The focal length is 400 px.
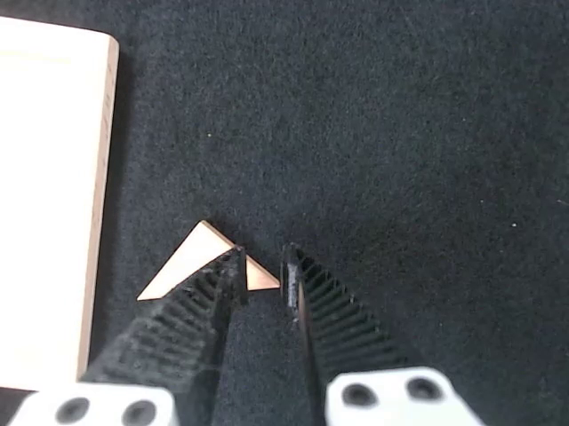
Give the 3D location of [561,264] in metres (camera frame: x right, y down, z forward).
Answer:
(0.109, 0.022, 0.156)

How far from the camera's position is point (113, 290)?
0.488ft

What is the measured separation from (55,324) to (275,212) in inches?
3.41

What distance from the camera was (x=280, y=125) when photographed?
147mm

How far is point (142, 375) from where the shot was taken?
0.08 m

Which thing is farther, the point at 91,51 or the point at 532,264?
the point at 532,264

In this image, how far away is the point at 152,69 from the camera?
0.14 meters

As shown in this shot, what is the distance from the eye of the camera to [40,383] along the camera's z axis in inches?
5.61

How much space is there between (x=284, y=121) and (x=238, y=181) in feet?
0.09

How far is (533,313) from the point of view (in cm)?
15.7

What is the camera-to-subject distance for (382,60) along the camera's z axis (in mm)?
147

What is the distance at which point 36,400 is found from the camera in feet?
0.24

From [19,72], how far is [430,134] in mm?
146

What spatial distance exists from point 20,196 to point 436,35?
158mm

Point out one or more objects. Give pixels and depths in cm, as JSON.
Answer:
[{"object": "small tan triangle", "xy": [197, 257], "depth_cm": 14.0}]

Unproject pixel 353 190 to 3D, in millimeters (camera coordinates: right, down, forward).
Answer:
(28, -6, 150)
